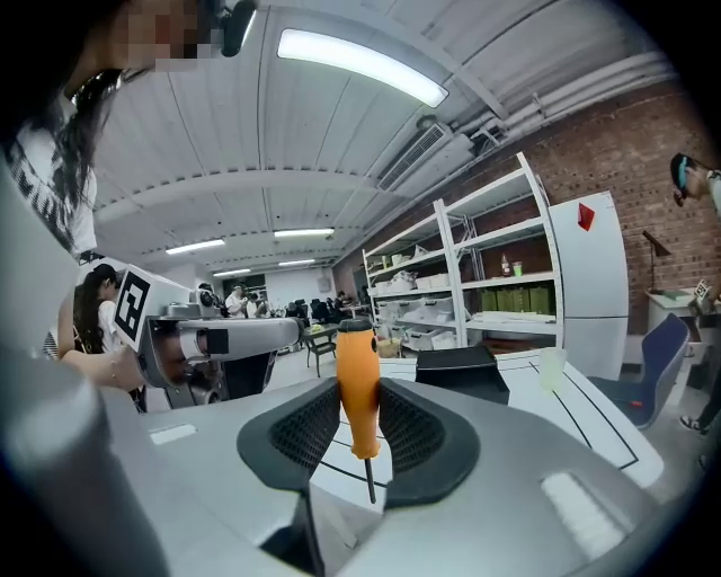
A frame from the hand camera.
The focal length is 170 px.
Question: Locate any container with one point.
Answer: 462,373

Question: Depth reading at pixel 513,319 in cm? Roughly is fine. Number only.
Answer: 126

